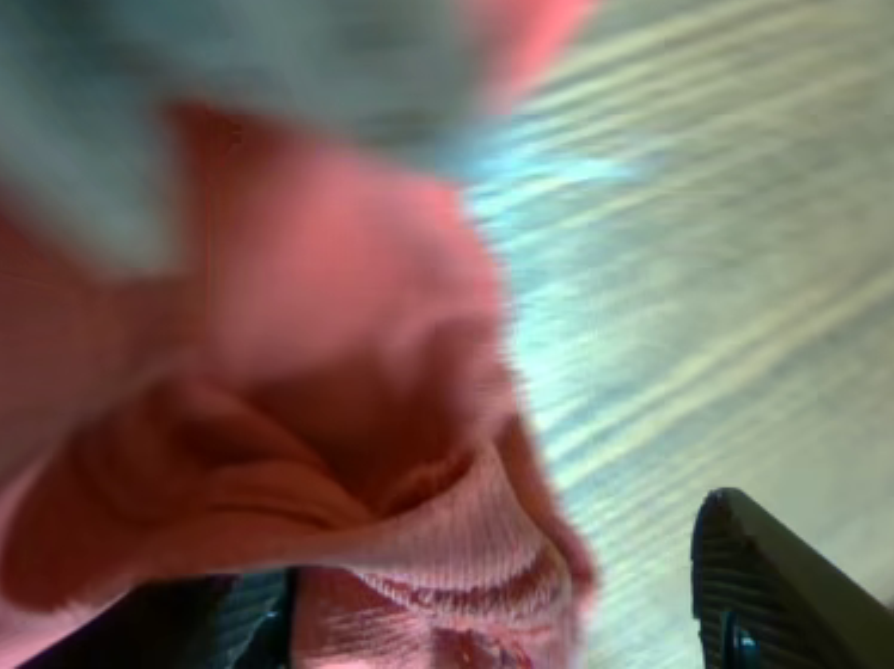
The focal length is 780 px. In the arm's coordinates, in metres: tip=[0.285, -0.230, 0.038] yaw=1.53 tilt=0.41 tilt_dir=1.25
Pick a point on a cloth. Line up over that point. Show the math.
Cloth: at (51, 433)
Going straight down, the gripper lands at: (402, 300)
Error right in the picture ≈ -0.058 m
Error up in the picture ≈ -0.011 m
Picture right, in the arm's axes = (cos(yaw), sin(yaw)) = (cos(1.53), sin(1.53)) = (0.041, 0.999)
Picture up, in the arm's axes = (-sin(yaw), cos(yaw)) = (-0.999, 0.041)
Move = error right · picture right + error up · picture up = -0.058 · (0.041, 0.999) + (-0.011) · (-0.999, 0.041) = (0.009, -0.058) m
Goal = tip + move = (0.285, -0.230) + (0.009, -0.058) = (0.294, -0.288) m
Length of the move = √(0.009² + (-0.058)²) = 0.059 m
Lined up to begin with (within 0.02 m)? 0.059 ≥ 0.02, so no
